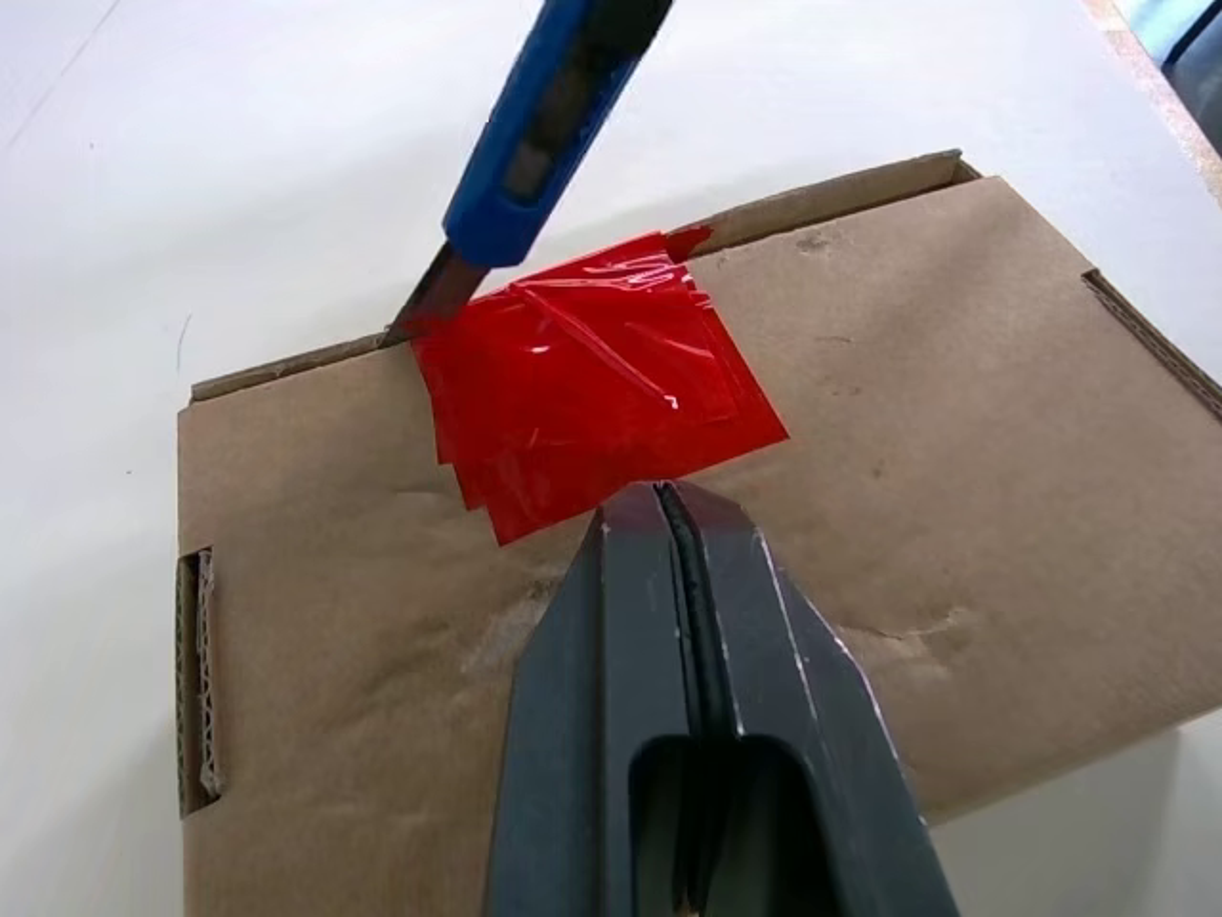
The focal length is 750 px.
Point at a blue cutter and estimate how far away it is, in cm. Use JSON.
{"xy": [583, 48], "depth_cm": 8.7}
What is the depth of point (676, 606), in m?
0.068
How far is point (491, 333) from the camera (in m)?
0.124
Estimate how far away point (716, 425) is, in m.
0.111
